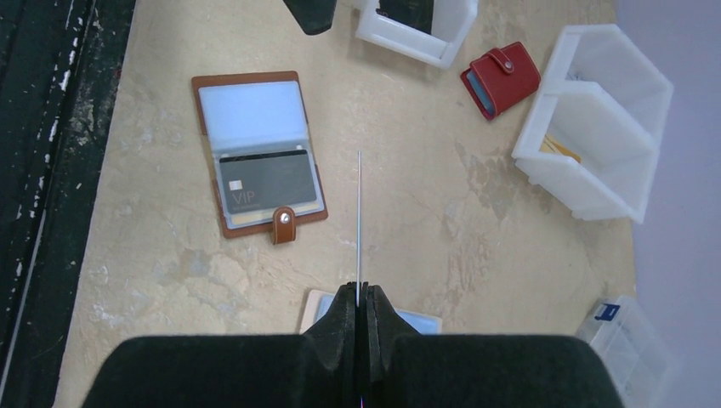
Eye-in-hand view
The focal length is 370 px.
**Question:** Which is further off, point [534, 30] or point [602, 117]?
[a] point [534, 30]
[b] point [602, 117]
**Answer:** a

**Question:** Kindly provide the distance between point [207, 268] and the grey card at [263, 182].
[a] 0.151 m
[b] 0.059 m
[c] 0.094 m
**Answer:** c

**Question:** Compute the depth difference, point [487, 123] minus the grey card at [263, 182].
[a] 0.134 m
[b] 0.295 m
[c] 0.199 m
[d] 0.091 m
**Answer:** a

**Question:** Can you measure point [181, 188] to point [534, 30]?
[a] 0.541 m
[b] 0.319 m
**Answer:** a

